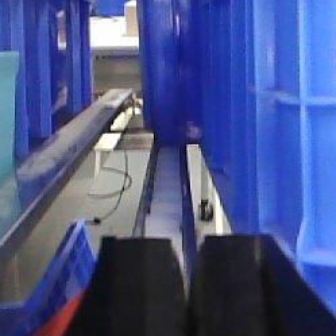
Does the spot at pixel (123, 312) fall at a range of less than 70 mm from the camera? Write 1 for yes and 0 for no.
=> 0
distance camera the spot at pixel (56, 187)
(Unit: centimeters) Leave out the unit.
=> 47.5
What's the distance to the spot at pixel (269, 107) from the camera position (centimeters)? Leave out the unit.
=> 27.9
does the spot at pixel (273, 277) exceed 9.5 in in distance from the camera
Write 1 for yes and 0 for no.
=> 0
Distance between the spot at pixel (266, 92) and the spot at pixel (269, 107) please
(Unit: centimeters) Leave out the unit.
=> 0.8
